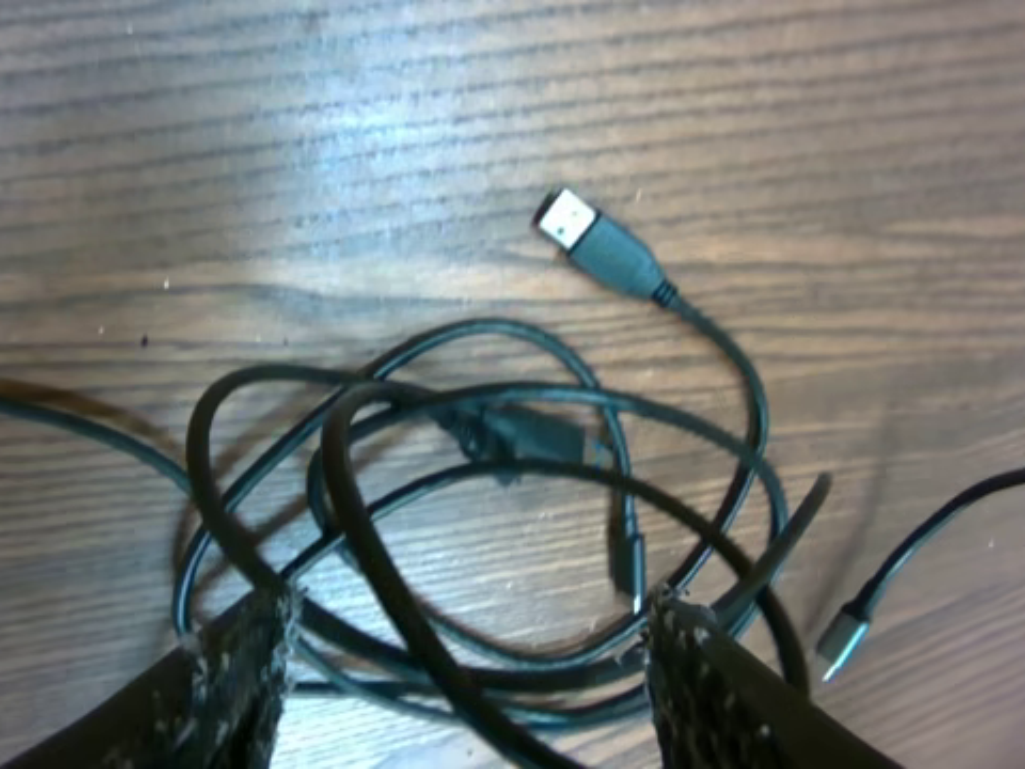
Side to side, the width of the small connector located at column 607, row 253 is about 15 mm.
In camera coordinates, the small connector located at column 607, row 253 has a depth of 199 mm.
